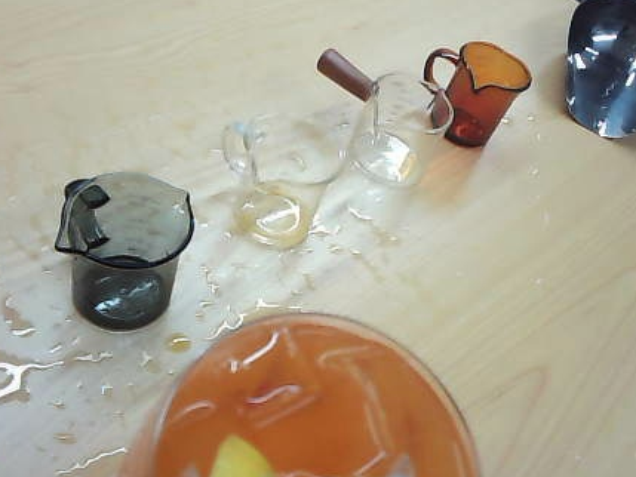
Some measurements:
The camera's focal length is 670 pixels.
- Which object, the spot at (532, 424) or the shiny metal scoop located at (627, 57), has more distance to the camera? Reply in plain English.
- Out of the spot at (532, 424) and the shiny metal scoop located at (627, 57), the one further from the camera is the shiny metal scoop located at (627, 57).
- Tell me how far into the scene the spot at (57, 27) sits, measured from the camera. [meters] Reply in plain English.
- In this image, the depth of the spot at (57, 27) is roughly 0.491 m.
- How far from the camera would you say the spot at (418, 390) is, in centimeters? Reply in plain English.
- The camera sees the spot at (418, 390) at a depth of 14.4 cm.
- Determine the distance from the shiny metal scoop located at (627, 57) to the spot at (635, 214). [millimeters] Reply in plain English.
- Between the shiny metal scoop located at (627, 57) and the spot at (635, 214), the distance is 200 mm.
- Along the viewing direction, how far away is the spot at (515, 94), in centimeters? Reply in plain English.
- The camera sees the spot at (515, 94) at a depth of 49.3 cm.
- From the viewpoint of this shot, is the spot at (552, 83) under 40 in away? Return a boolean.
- true
